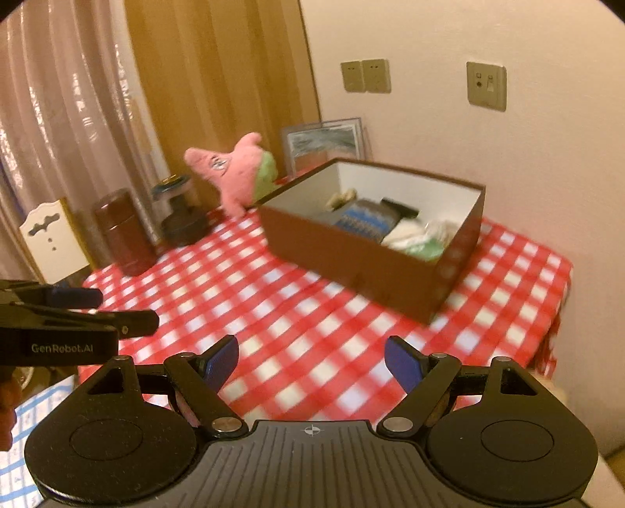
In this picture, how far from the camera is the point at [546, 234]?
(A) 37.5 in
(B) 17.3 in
(B)
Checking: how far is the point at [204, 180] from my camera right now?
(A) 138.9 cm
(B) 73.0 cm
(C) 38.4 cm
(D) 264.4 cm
(B)
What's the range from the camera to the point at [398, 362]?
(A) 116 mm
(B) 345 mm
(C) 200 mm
(A)
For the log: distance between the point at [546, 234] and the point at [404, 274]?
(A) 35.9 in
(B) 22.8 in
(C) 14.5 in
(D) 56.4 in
(C)
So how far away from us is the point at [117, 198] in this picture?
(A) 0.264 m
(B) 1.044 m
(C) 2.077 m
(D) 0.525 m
(D)
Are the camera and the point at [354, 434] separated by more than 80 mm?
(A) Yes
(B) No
(B)
